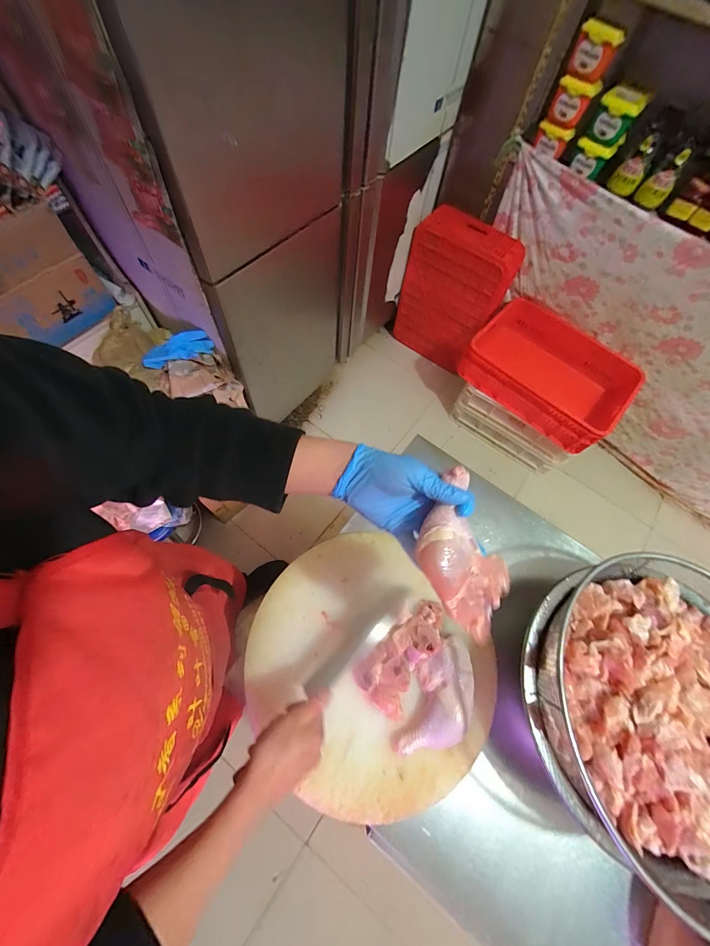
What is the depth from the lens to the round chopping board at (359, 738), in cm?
55.4
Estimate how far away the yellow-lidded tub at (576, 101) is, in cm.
105.2
